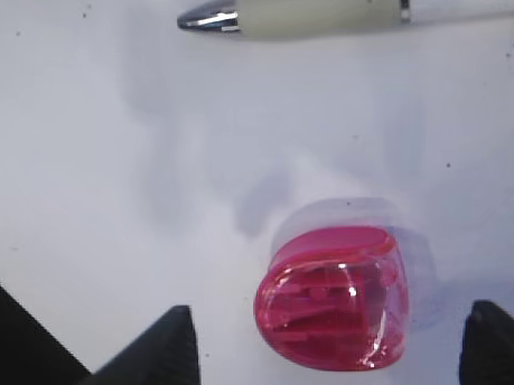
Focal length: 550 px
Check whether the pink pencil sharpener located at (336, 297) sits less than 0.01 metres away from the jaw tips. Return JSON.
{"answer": false}
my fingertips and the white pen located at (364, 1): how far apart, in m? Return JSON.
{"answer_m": 0.072}
